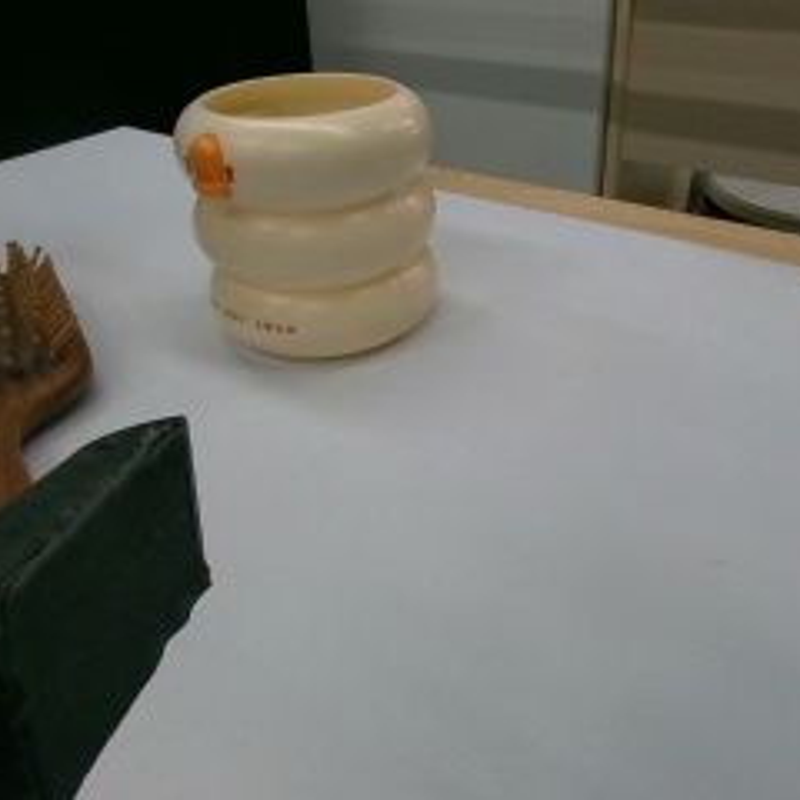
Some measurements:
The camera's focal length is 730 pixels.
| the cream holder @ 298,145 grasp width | 3.8 inches. |
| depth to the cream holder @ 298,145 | 10.2 inches. |
